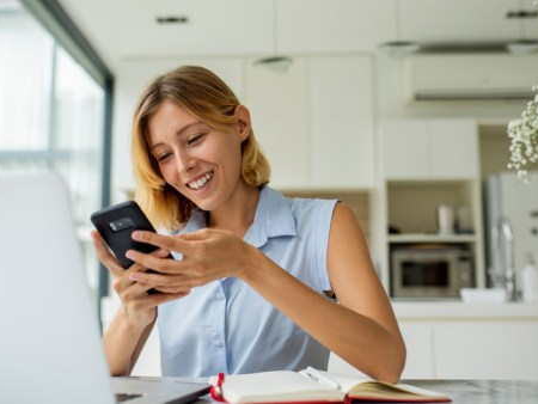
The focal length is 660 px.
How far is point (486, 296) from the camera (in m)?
3.31
